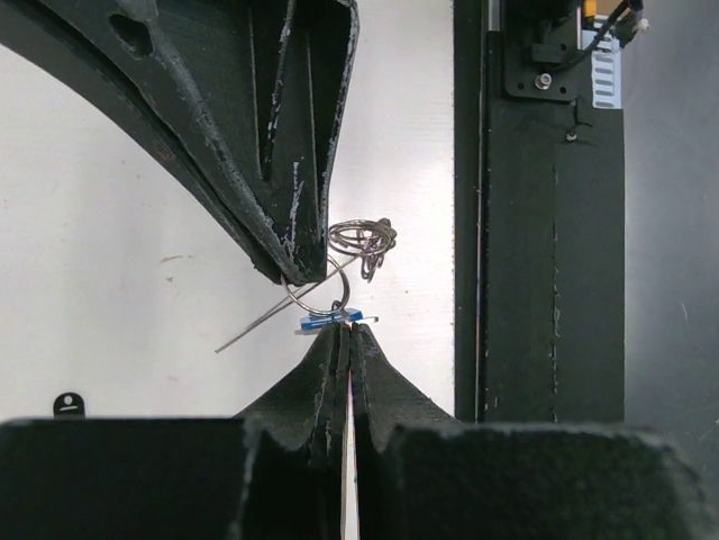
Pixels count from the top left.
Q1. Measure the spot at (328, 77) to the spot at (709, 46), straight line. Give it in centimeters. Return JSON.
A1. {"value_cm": 50.1}

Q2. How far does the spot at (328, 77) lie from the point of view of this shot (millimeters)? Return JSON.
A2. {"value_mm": 141}

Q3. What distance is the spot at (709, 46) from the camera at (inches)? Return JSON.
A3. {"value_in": 18.4}

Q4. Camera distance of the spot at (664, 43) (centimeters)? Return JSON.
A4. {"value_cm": 46.2}

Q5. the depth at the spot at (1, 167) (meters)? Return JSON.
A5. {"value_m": 0.376}

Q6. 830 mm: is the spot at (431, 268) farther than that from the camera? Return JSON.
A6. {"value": false}

